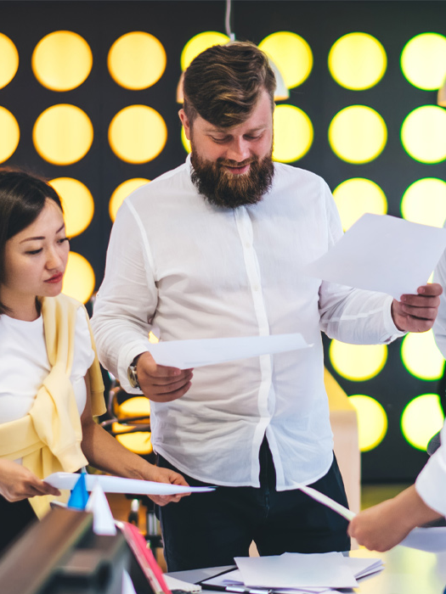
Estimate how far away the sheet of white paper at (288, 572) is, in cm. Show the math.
Edges: (238, 570), (351, 571)
Actual size: about 20.8 cm
Size in pixels = sqrt((351 - 238)^2 + (571 - 570)^2) = 113 px
Focal length: about 930 px
Depth = focal length * actual size / size in pixels = 930 * 20.8 / 113 = 171.2 cm
